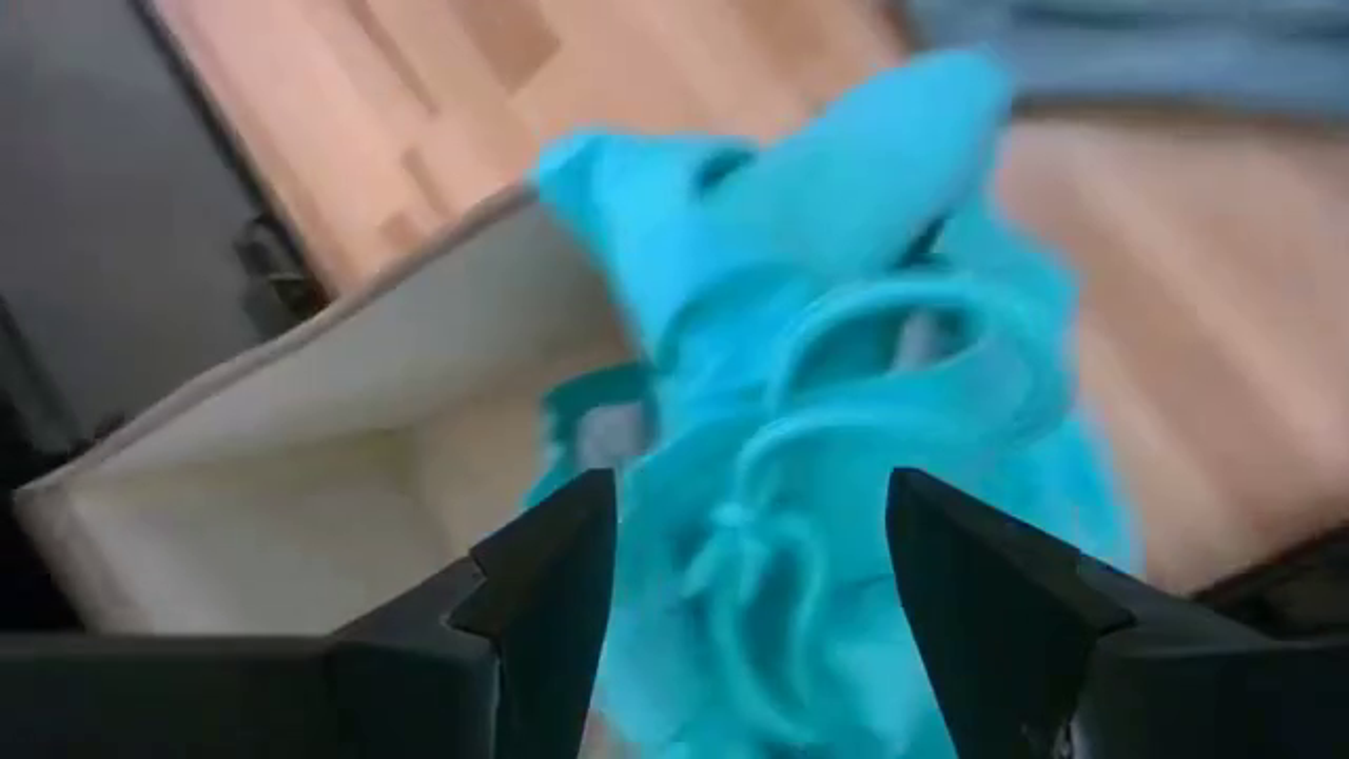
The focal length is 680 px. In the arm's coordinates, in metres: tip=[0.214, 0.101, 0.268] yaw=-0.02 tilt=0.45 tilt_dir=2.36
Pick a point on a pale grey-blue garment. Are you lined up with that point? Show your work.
Pale grey-blue garment: pixel (1229, 53)
Going straight down, the gripper lands at: (871, 392)
Offset right in the picture ≈ 0.146 m
Offset up in the picture ≈ 0.147 m
Picture right, in the arm's axes = (cos(yaw), sin(yaw)) = (cos(-0.02), sin(-0.02)) = (1.000, -0.020)
Picture up, in the arm's axes = (-sin(yaw), cos(yaw)) = (0.020, 1.000)
Move = offset right × picture right + offset up × picture up = 0.146 × (1.000, -0.020) + 0.147 × (0.020, 1.000) = (0.149, 0.144) m
Goal = tip + move = (0.214, 0.101) + (0.149, 0.144) = (0.363, 0.245) m
Distance to move = √(0.149² + 0.144²) = 0.207 m
Lined up (within 0.02 m)? 0.207 ≥ 0.02, so no
